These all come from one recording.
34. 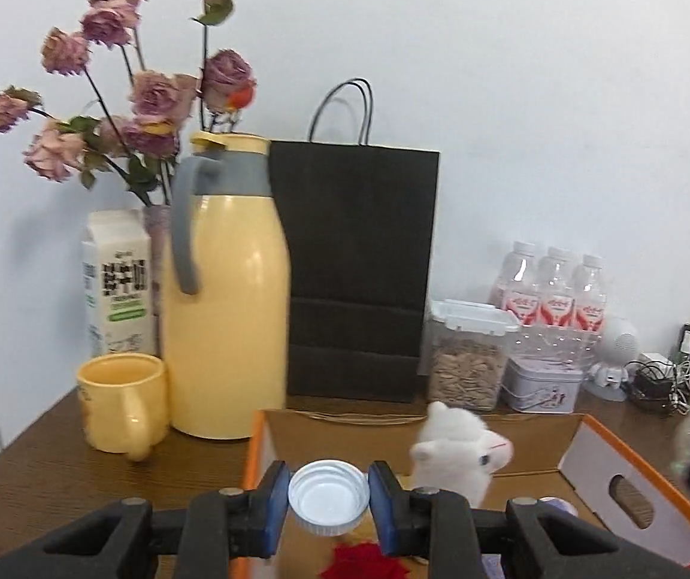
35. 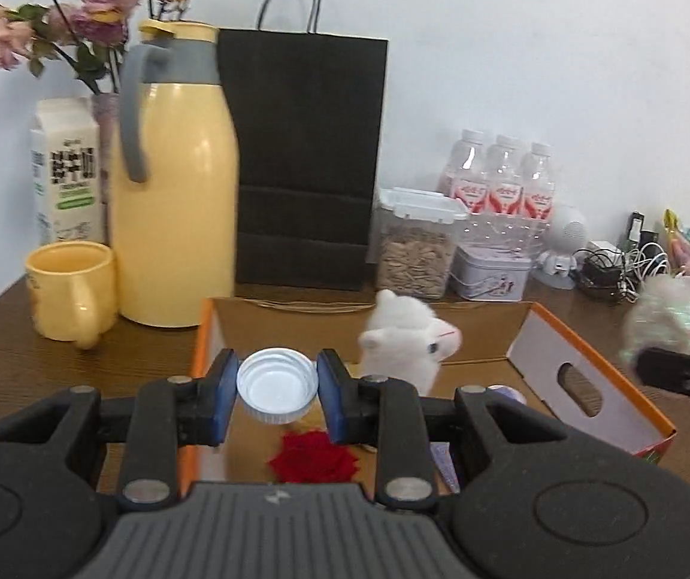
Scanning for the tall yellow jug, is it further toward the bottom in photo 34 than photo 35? Yes.
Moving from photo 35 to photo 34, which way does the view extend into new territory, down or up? Up.
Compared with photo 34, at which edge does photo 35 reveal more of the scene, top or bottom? Bottom.
